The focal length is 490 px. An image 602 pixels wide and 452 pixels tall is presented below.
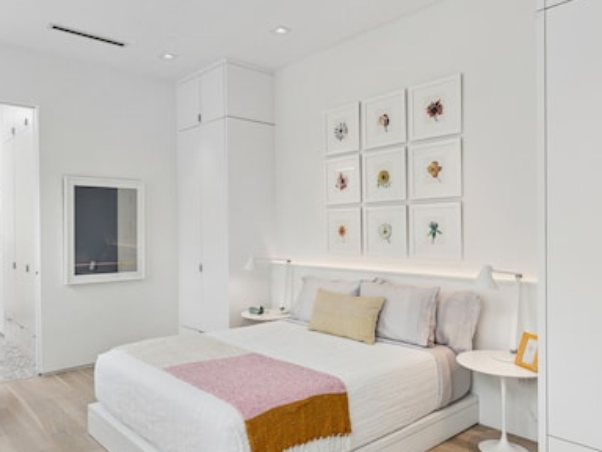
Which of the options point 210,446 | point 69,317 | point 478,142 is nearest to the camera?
point 210,446

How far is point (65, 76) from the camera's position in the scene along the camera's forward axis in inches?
181

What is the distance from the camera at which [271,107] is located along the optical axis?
5134 mm

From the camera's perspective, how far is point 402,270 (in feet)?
12.9

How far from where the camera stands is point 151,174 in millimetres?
5191

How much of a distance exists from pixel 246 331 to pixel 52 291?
2052 mm

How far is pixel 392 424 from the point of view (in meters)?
2.87

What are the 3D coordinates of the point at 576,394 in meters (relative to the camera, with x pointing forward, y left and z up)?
(2.55, -1.36, -0.84)

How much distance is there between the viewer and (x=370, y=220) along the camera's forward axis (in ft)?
13.8

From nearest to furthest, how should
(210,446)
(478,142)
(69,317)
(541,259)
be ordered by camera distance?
1. (210,446)
2. (541,259)
3. (478,142)
4. (69,317)

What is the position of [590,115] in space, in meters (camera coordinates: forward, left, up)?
(2.51, -1.39, 0.54)

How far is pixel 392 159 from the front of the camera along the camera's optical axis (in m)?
4.05

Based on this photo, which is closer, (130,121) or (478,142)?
(478,142)

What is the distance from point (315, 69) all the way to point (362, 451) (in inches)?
133

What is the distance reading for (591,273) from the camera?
8.22 ft

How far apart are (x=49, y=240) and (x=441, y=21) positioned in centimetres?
388

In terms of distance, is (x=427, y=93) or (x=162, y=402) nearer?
(x=162, y=402)

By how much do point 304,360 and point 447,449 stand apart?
1045 millimetres

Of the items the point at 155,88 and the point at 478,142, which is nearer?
the point at 478,142

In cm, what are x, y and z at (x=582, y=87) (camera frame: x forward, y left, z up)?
(254, -137, 68)

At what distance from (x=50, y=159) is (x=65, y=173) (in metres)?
0.18

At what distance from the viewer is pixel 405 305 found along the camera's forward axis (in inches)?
141

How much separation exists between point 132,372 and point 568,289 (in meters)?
2.40
